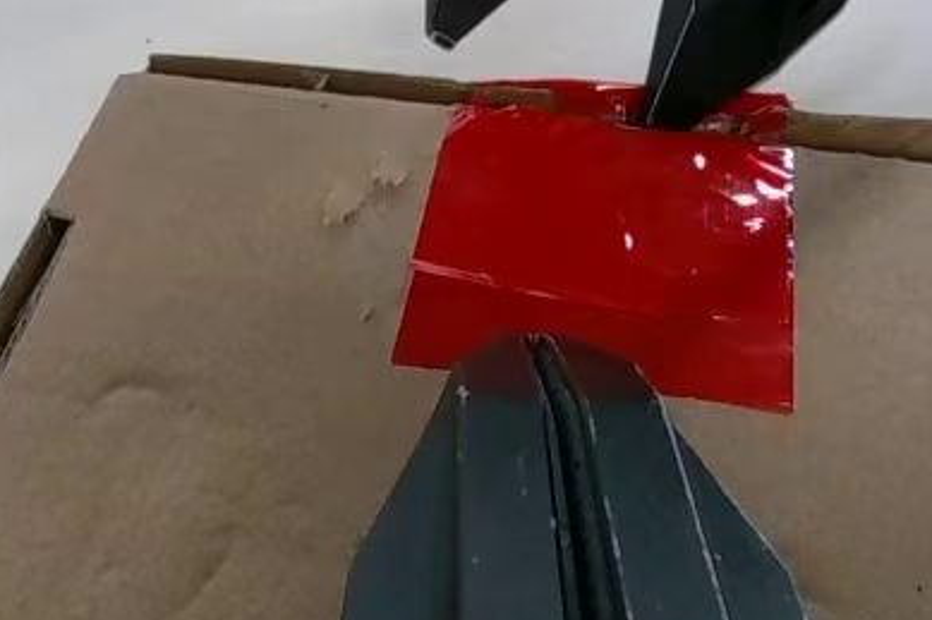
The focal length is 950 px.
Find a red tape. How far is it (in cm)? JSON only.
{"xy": [614, 245], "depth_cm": 11.6}
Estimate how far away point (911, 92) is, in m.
0.223
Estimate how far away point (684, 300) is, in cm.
11.1
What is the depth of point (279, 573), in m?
0.093
